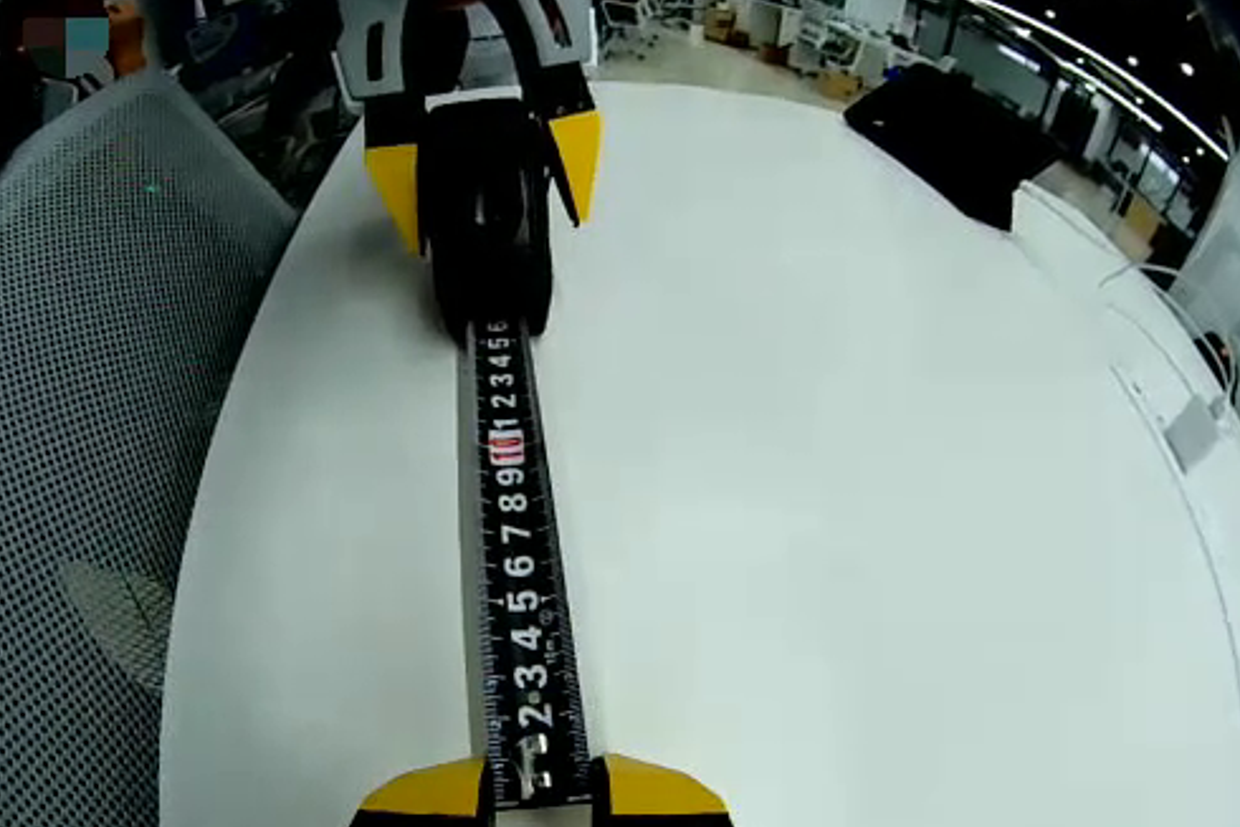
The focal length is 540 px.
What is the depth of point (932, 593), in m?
0.147
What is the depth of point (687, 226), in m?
0.252
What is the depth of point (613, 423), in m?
0.184
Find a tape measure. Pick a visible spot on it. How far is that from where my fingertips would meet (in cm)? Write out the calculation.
Where the fingertips would meet: pixel (560, 736), depth ≈ 12.5 cm
Tape measure: pixel (525, 623), depth ≈ 13.4 cm
Ahead = object depth - fingertip depth = 13.4 - 12.5 = 0.9 cm
Right of the fingertips ≈ -0.9 cm
Down from the fingertips ≈ -2.8 cm
Straight-line distance = sqrt(ahead^2 + right^2 + down^2) = sqrt(0.9^2 + (-0.9)^2 + (-2.8)^2) = 3.1 cm
